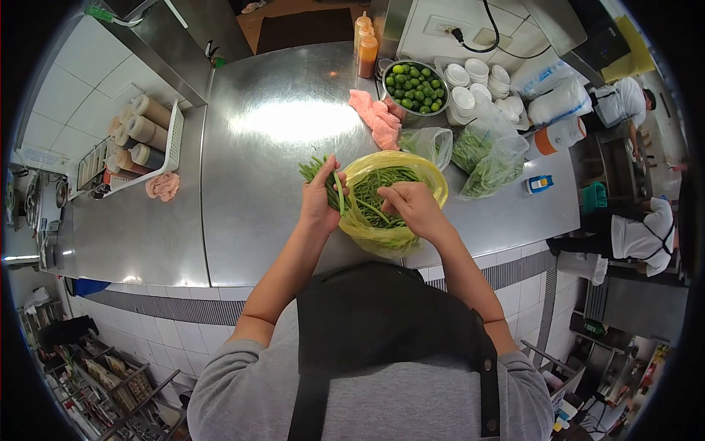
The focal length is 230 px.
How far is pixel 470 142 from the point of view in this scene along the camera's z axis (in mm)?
512

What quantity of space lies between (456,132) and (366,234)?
0.42m

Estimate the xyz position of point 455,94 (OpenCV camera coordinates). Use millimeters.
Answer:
(282, -350, 506)

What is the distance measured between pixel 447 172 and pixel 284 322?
57.6 cm

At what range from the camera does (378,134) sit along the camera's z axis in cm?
54.1

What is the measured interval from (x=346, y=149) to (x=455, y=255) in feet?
1.28

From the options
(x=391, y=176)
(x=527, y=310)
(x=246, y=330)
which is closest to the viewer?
(x=246, y=330)

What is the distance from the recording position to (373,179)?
0.52m

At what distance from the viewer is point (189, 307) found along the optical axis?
1426 mm

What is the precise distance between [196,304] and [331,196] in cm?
176.4

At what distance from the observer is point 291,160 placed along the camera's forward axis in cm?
56.2

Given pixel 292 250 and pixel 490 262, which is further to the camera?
pixel 490 262

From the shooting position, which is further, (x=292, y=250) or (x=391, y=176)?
(x=391, y=176)

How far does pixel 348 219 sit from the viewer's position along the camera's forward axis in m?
0.48

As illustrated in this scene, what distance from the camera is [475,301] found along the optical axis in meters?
0.32

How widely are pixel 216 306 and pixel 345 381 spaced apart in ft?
5.71

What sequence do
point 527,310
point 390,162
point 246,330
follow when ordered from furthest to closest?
point 527,310, point 390,162, point 246,330

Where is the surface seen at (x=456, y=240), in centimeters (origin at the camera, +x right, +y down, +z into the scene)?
(17.1, 3.1, 34.7)

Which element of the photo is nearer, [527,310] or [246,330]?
[246,330]

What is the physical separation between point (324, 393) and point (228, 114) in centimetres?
72.3

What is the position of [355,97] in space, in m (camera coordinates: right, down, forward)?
(0.006, -0.336, 0.549)

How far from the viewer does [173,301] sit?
140.3cm

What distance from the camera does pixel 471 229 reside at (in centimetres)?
59.3
